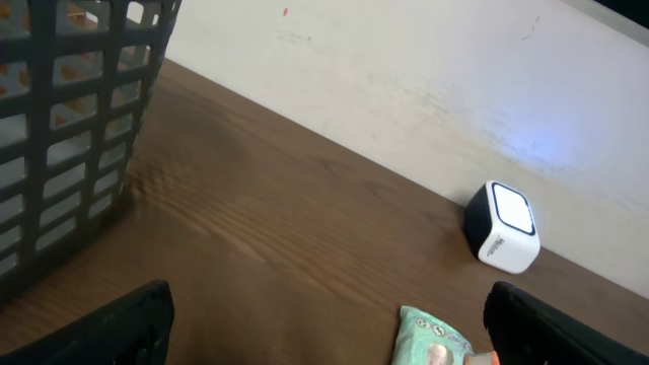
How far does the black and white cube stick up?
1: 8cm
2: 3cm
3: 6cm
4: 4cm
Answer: 1: 8cm
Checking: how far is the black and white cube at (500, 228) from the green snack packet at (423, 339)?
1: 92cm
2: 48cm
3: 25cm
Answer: 3: 25cm
